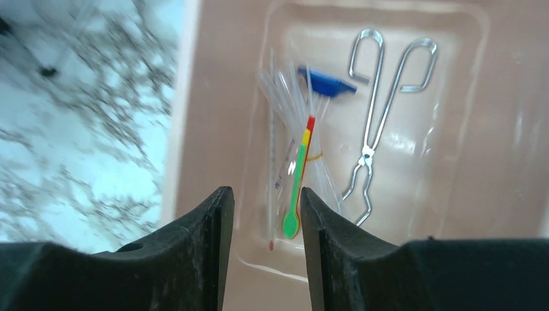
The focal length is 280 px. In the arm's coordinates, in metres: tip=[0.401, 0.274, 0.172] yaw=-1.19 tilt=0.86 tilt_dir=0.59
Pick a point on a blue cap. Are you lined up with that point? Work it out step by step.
Blue cap: at (328, 85)
Going straight down, the gripper lands at: (301, 173)
Offset right in the image ≈ 0.026 m
Offset up in the image ≈ 0.077 m
Image right, in the arm's axes = (cos(yaw), sin(yaw)) = (cos(-1.19), sin(-1.19)) = (0.372, -0.928)
Image up, in the arm's axes = (-sin(yaw), cos(yaw)) = (0.928, 0.372)
Move = offset right * image right + offset up * image up = 0.026 * (0.372, -0.928) + 0.077 * (0.928, 0.372) = (0.081, 0.005) m
Target = tip + move = (0.401, 0.274) + (0.081, 0.005) = (0.482, 0.279) m
Distance to move = sqrt(0.081^2 + 0.005^2) = 0.081 m
Lined up (within 0.02 m)? 0.081 >= 0.02, so no
